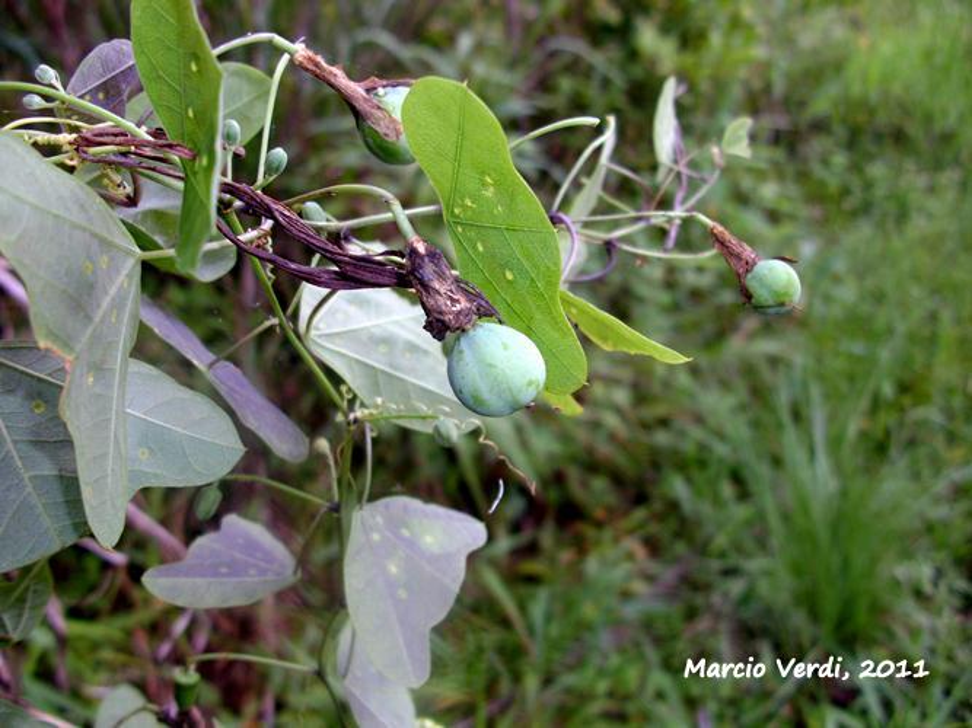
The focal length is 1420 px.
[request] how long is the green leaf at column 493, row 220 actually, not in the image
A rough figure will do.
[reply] 5 cm.
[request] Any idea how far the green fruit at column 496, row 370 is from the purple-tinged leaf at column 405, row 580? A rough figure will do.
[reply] Approximately 7 cm.
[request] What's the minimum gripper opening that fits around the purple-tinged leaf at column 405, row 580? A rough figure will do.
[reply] I'd estimate 2 cm.
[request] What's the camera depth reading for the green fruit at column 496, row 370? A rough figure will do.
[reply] Maybe 19 cm.
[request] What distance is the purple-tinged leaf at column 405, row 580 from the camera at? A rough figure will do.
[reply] Close to 24 cm.
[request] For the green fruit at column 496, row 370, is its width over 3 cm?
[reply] no
